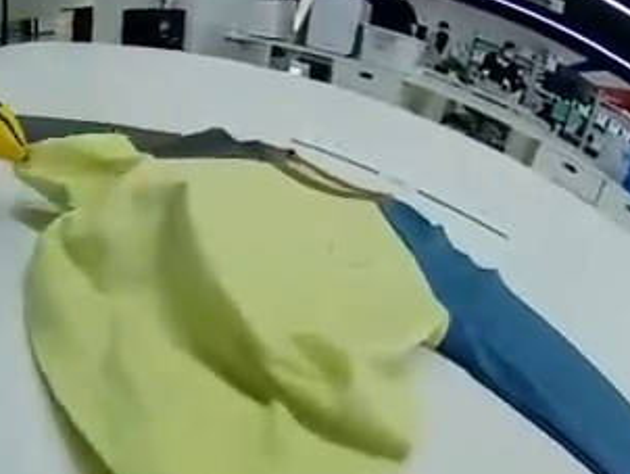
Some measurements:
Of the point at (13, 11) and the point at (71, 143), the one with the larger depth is the point at (13, 11).
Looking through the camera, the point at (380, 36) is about 2.3m away.
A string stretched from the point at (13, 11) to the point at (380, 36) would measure 5.4m.
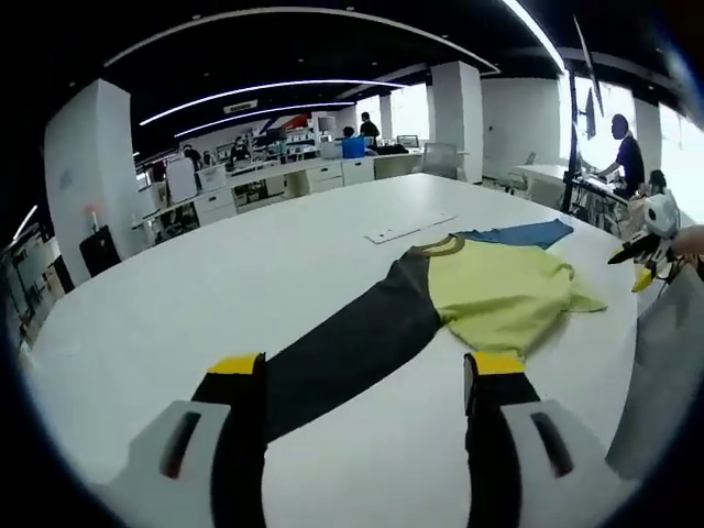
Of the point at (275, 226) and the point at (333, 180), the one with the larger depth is the point at (333, 180).
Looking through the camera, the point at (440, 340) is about 0.3m away.
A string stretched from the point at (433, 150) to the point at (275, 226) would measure 2.8m.
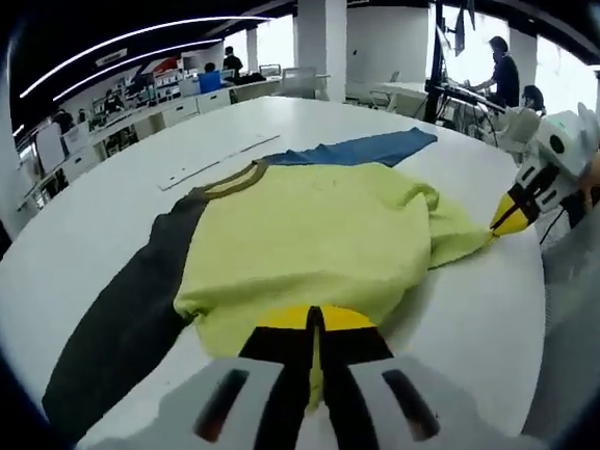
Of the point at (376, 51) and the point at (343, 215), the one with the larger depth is the point at (376, 51).
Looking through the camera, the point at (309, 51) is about 3.4m away.
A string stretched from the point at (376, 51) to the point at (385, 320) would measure 5.4m.
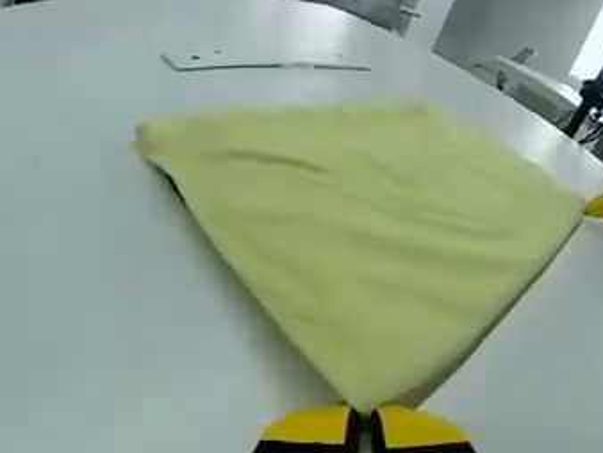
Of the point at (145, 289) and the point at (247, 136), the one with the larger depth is the point at (247, 136).
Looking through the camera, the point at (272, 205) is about 0.2m away.
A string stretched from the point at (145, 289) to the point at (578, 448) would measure 0.2m.
